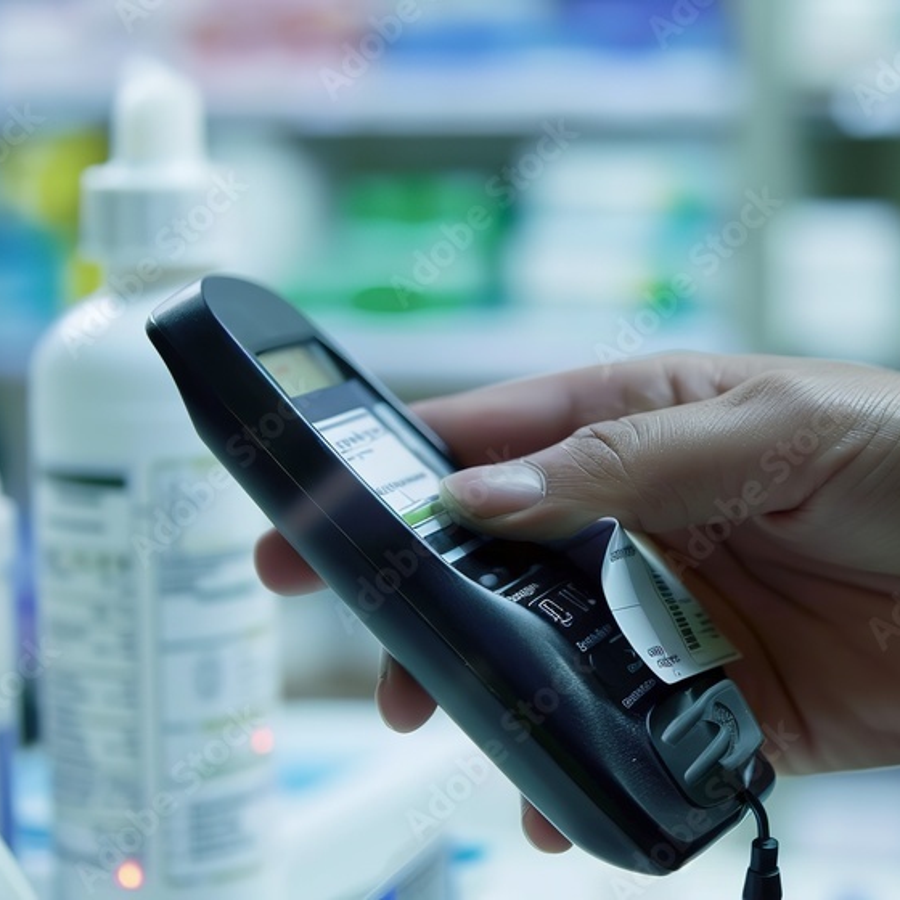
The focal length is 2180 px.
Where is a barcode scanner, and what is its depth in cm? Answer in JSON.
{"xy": [476, 600], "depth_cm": 47.5}
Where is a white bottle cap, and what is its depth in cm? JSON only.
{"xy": [150, 177], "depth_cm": 53.5}
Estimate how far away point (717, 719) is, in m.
0.488
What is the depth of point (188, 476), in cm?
51.9
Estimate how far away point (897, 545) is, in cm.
56.9
